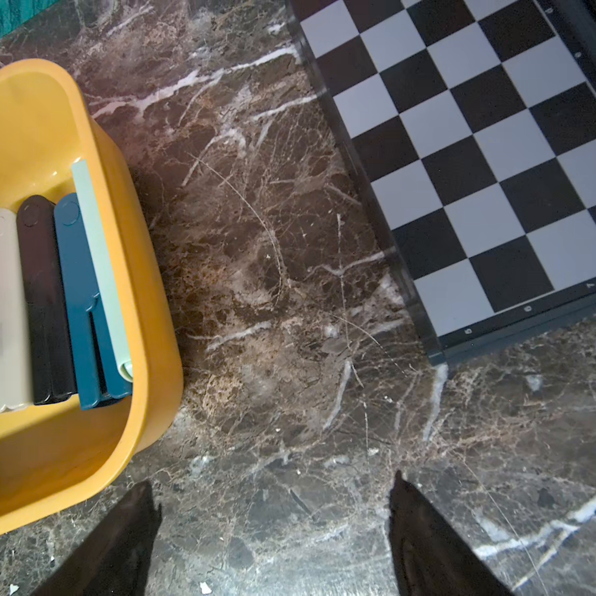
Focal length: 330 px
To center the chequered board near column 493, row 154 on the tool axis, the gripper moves 11.3 cm right and 7.6 cm up.
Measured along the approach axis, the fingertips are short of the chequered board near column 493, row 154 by 12.2 cm.
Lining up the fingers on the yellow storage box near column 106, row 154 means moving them 9.7 cm left and 7.5 cm up.
